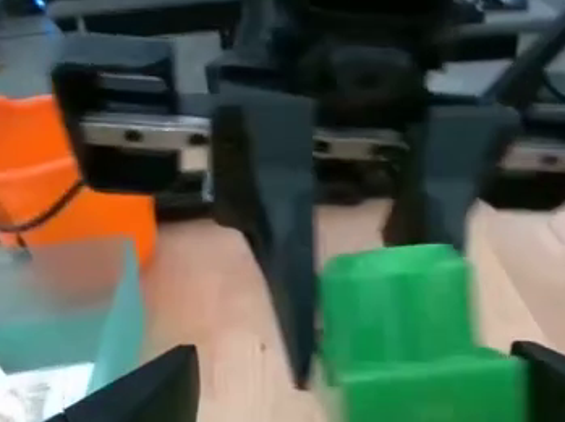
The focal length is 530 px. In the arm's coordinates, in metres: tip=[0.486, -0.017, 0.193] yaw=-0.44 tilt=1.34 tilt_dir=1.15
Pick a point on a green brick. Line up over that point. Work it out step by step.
Green brick: pixel (421, 392)
Spot straight below the gripper: (350, 360)
Error right in the image: about 0.011 m
Error up in the image: about -0.019 m
Image right, in the arm's axes = (cos(yaw), sin(yaw)) = (cos(-0.44), sin(-0.44)) = (0.905, -0.426)
Image up, in the arm's axes = (-sin(yaw), cos(yaw)) = (0.426, 0.905)
Move = error right * image right + error up * image up = 0.011 * (0.905, -0.426) + (-0.019) * (0.426, 0.905) = (0.002, -0.022) m
New position = tip + move = (0.486, -0.017) + (0.002, -0.022) = (0.488, -0.039) m
Length of the move = sqrt(0.002^2 + (-0.022)^2) = 0.022 m
Already lined up (within 0.02 m)? 0.022 >= 0.02, so no
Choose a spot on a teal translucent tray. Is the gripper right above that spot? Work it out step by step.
Teal translucent tray: pixel (47, 301)
Spot straight below the gripper: (350, 360)
Error right in the image: about -0.230 m
Error up in the image: about 0.253 m
Image right, in the arm's axes = (cos(yaw), sin(yaw)) = (cos(-0.44), sin(-0.44)) = (0.905, -0.426)
Image up, in the arm's axes = (-sin(yaw), cos(yaw)) = (0.426, 0.905)
Move = error right * image right + error up * image up = -0.230 * (0.905, -0.426) + 0.253 * (0.426, 0.905) = (-0.100, 0.327) m
New position = tip + move = (0.486, -0.017) + (-0.100, 0.327) = (0.386, 0.310) m
Length of the move = sqrt((-0.100)^2 + 0.327^2) = 0.342 m
Lined up (within 0.02 m)? 0.342 >= 0.02, so no
